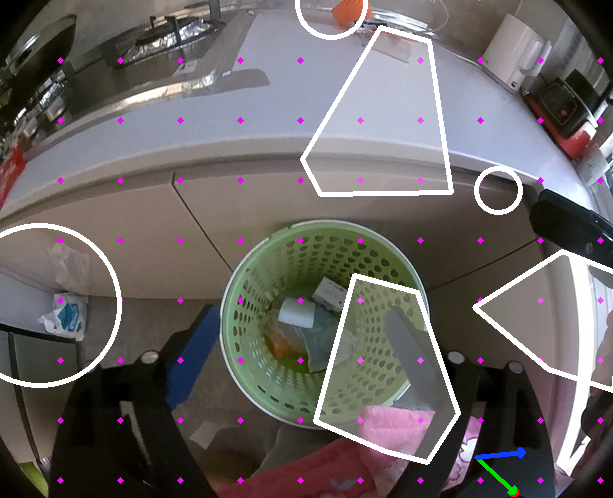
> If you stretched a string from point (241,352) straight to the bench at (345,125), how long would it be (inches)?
approx. 11.2 in
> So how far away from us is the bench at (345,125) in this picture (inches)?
approx. 6.7 in
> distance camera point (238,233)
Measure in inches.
approx. 13.2 in
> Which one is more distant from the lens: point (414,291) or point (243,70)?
point (414,291)
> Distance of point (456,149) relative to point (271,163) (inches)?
approx. 7.2 in
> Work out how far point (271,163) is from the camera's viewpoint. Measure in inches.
approx. 8.3 in
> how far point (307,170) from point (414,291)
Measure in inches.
approx. 8.4 in
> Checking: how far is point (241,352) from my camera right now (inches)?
approx. 11.1 in
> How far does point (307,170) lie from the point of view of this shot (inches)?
approx. 8.5 in
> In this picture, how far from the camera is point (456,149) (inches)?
approx. 7.1 in
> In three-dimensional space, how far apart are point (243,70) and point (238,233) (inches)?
approx. 8.8 in
